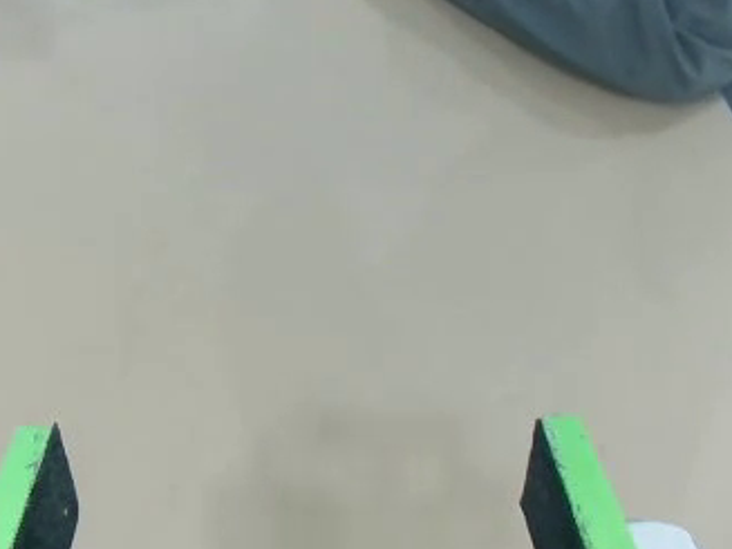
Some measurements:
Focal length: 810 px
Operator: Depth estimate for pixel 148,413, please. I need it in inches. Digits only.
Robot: 18.3
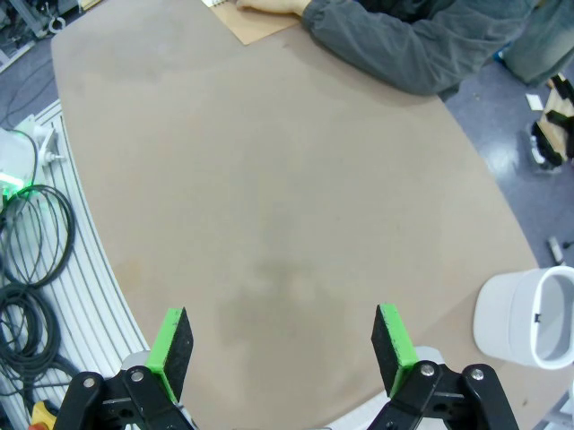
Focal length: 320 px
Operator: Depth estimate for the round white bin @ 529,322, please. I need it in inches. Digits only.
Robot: 11.7
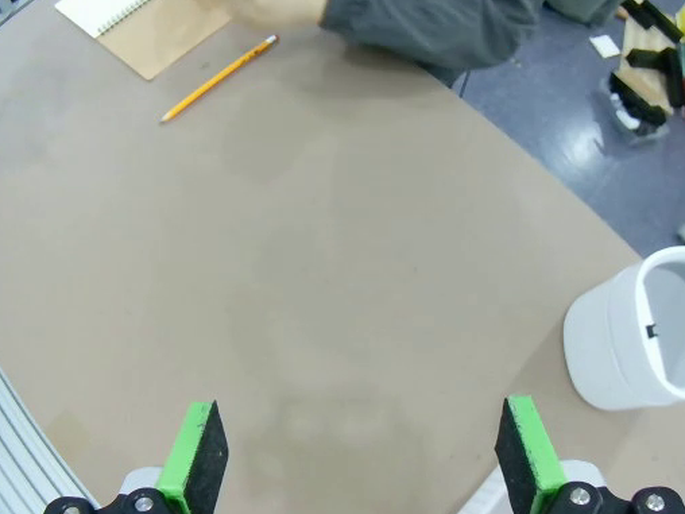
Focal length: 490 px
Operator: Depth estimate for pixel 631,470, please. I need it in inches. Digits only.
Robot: 16.6
